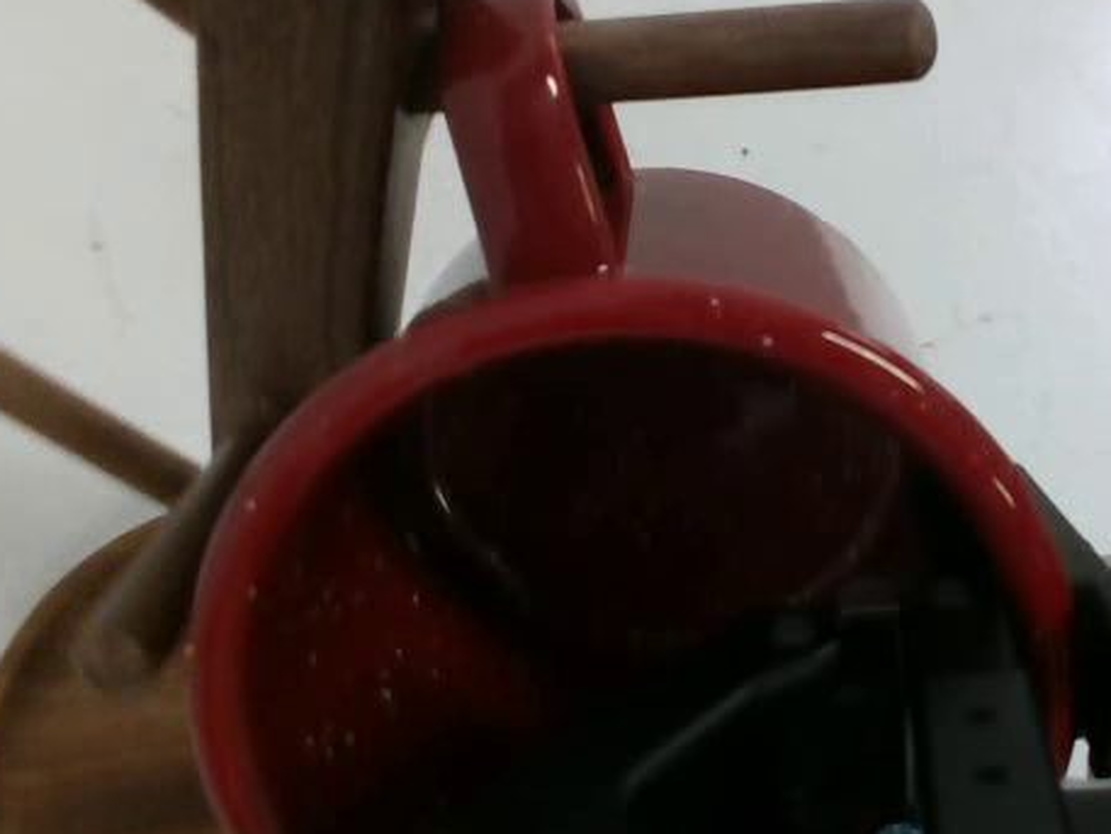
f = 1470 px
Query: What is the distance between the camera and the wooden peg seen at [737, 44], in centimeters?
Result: ~16 cm
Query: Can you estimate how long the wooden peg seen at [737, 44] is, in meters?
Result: ~0.04 m
